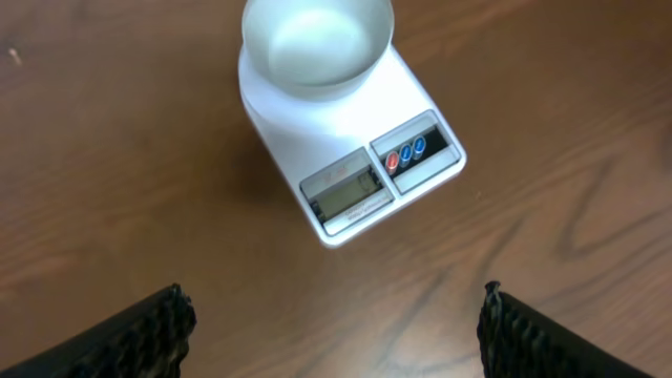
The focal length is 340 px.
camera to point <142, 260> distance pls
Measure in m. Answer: I'd say 0.305 metres.
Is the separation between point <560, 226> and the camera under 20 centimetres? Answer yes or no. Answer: No.
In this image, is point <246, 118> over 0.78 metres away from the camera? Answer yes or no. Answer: No.
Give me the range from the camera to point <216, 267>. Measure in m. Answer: Estimated at 0.303 metres.
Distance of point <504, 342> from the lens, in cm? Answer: 9.1 centimetres from the camera.
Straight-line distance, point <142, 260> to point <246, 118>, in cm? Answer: It's about 16.3 centimetres.
